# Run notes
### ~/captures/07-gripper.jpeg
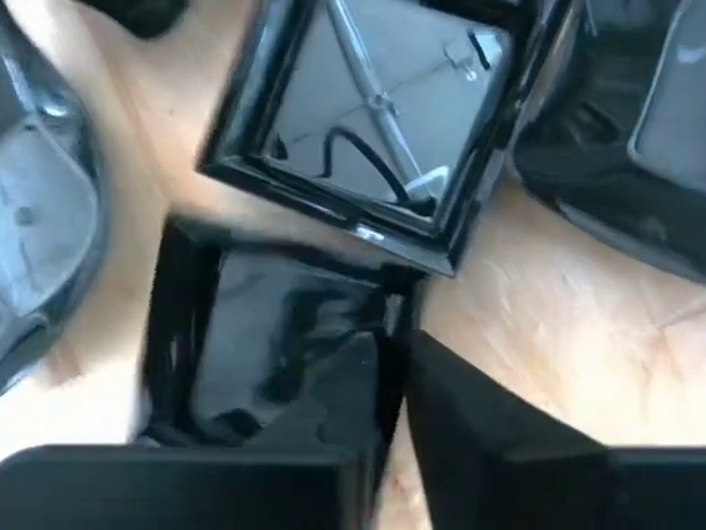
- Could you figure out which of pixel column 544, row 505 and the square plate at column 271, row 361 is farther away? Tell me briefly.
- The more distant is the square plate at column 271, row 361.
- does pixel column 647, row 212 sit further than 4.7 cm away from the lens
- Yes.
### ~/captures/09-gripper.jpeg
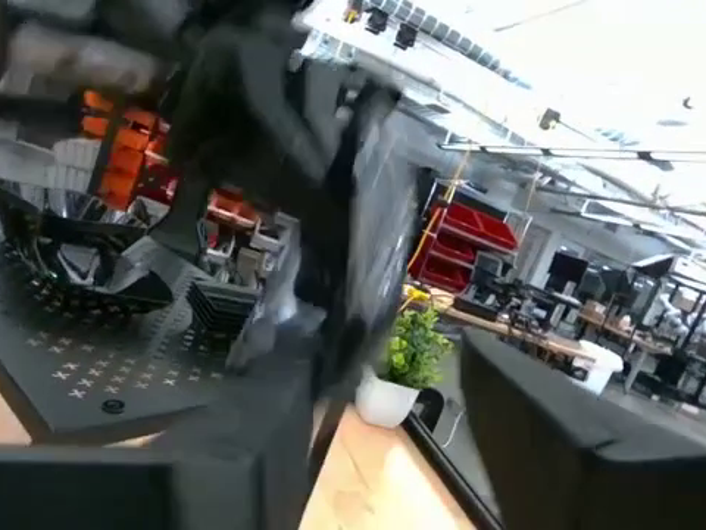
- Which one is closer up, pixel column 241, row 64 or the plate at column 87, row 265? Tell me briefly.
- That's pixel column 241, row 64.
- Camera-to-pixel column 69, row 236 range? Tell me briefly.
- Approximately 33.2 cm.
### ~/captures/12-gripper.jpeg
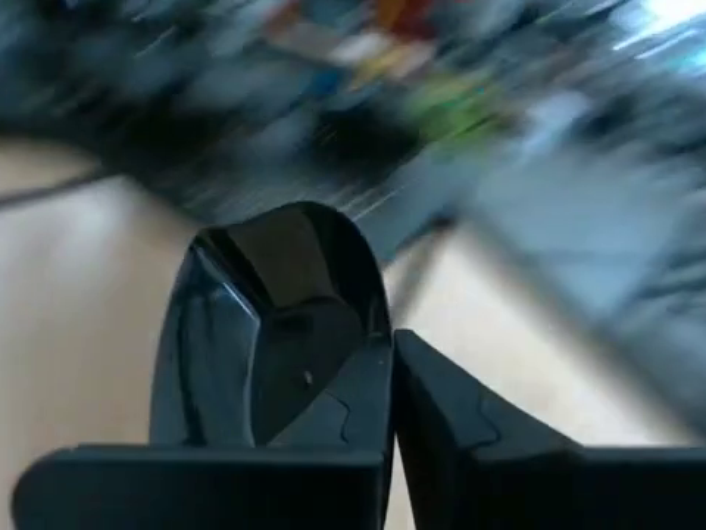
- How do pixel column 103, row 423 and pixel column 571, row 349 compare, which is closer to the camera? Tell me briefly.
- That would be pixel column 103, row 423.
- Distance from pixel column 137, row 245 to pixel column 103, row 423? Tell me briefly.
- roughly 16.5 cm
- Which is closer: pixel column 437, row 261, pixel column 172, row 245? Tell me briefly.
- Pixel column 172, row 245 is closer to the camera.
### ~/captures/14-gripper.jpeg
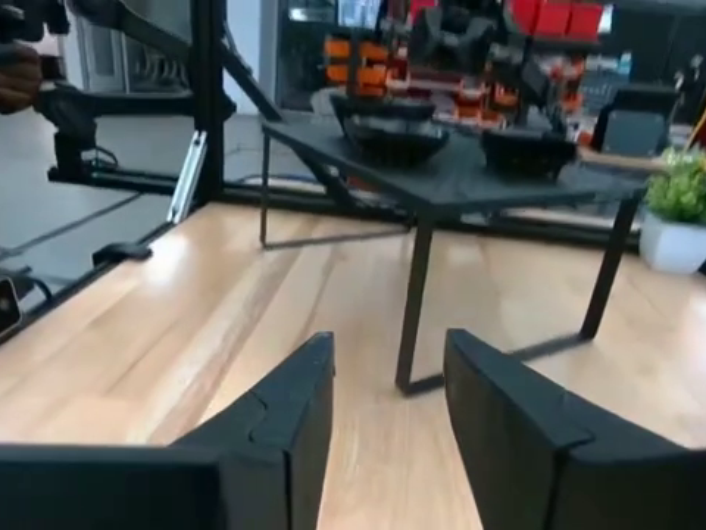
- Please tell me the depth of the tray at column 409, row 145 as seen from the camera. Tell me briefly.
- The tray at column 409, row 145 sits about 40.0 cm away.
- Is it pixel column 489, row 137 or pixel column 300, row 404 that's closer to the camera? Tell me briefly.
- Pixel column 300, row 404, I think.
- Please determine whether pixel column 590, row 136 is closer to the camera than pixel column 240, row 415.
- No.
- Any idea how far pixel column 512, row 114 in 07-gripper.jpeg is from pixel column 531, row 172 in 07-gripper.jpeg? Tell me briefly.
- Somewhere around 1.3 cm.
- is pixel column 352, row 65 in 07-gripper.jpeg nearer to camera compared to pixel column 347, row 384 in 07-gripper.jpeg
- No.
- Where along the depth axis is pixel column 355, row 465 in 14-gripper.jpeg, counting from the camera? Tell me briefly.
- Roughly 28.3 cm from the viewpoint.
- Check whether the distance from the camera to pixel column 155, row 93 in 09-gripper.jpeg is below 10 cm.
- No.
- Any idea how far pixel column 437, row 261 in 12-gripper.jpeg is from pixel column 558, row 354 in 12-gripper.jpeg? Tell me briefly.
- Estimated: 14.8 cm.
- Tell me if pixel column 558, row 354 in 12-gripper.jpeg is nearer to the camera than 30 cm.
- No.
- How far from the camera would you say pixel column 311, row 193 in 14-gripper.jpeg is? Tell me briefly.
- The depth is 76.7 cm.
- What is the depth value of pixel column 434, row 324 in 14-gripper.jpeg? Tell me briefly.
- Around 45.2 cm.
